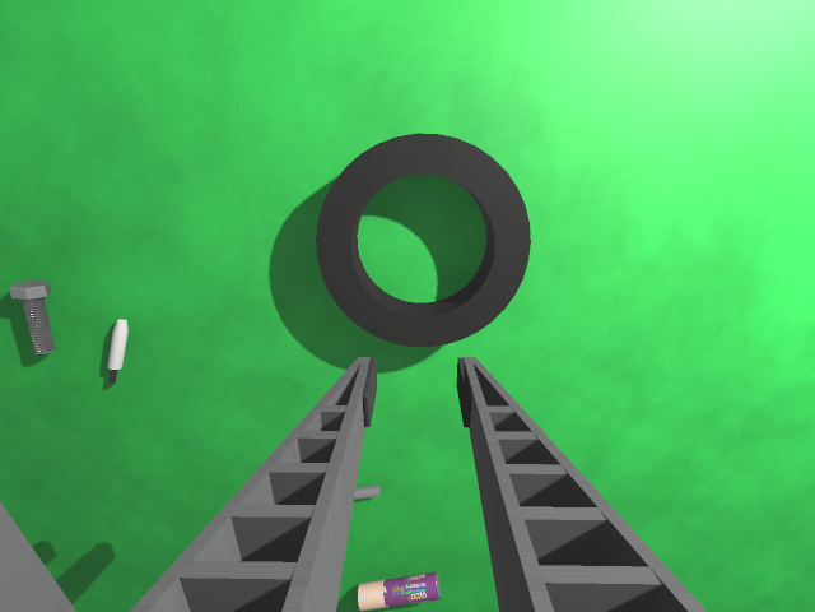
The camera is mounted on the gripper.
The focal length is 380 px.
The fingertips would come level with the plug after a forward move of 116 mm.
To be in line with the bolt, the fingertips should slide 229 mm to the left.
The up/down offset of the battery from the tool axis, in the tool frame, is 265 mm down.
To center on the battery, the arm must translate left.
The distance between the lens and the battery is 305 mm.
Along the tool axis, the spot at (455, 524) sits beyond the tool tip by 120 mm.
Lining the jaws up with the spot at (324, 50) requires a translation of 48 mm to the left and 107 mm up.
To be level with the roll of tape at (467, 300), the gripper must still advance 104 mm.
